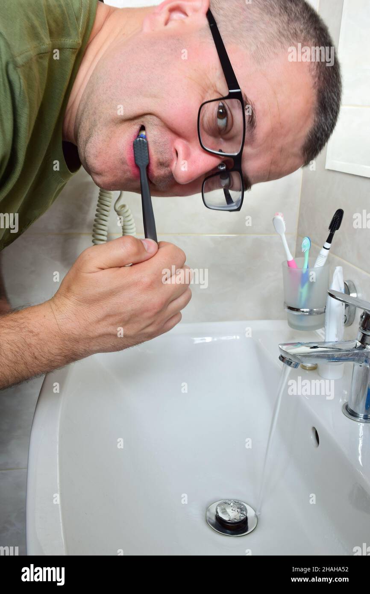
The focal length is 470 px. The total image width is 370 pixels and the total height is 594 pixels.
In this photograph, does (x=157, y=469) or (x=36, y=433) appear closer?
(x=36, y=433)

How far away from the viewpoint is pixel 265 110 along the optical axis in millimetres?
596

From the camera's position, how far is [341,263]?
0.81m

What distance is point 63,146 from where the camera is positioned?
0.76 m

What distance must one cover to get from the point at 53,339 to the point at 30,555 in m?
0.25

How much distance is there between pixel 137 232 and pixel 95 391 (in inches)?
14.2

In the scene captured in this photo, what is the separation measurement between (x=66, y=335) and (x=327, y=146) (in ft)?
1.91

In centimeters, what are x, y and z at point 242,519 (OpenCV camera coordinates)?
(8, 31, 66)

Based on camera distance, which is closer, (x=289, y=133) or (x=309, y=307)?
(x=289, y=133)

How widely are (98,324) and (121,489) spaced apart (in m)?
0.24

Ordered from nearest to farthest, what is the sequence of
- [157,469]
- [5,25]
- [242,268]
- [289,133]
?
[5,25], [289,133], [157,469], [242,268]

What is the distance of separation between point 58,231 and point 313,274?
21.0 inches

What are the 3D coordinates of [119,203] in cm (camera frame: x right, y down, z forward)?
(-13, -18, 91)

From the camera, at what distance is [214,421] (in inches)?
32.9

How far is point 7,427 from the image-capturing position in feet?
3.67

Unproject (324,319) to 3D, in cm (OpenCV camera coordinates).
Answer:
(24, 4, 81)

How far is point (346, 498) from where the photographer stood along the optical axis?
1.82 feet

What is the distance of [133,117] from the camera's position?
61 centimetres

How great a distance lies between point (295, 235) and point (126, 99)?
52 centimetres

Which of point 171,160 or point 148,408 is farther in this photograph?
point 148,408

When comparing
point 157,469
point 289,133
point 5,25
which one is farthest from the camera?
point 157,469

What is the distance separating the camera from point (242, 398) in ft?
2.86
